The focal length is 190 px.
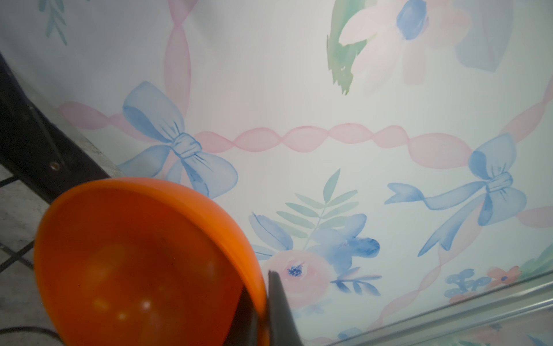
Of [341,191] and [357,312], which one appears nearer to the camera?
[341,191]

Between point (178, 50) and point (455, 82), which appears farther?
point (455, 82)

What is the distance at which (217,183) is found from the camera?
24.7 centimetres

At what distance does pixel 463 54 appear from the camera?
194 millimetres

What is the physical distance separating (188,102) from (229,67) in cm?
5.4

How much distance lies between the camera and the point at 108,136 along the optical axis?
216mm

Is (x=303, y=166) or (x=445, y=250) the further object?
(x=445, y=250)

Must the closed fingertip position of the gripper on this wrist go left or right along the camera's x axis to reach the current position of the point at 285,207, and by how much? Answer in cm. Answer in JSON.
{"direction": "right", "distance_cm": 2.9}

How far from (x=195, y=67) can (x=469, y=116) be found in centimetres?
30.6

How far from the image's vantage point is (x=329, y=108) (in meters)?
0.212

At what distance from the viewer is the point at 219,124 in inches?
8.49

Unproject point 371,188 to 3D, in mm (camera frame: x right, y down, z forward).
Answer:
(143, 19, 258)

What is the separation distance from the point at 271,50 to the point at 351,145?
0.133 meters

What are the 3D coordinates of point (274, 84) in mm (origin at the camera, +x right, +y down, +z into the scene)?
(11, -85, 200)

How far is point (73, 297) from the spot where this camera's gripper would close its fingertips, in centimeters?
10.8

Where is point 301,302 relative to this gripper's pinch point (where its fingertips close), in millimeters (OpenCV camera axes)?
(68, 173, 265)

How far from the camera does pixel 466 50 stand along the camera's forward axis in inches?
7.57

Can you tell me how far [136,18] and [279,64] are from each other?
133mm

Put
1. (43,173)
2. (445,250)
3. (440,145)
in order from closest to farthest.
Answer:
(43,173)
(440,145)
(445,250)

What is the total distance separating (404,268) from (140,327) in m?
0.384

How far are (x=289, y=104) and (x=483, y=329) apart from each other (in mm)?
503

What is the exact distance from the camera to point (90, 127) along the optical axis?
0.211m

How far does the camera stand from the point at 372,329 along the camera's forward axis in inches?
16.07

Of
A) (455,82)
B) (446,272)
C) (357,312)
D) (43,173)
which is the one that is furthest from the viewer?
(357,312)

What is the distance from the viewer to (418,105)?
0.214 metres

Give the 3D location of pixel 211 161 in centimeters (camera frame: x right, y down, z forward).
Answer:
(-6.4, -1.3, 23.4)

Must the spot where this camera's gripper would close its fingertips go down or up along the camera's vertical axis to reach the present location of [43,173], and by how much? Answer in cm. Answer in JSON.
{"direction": "up", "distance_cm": 5.1}
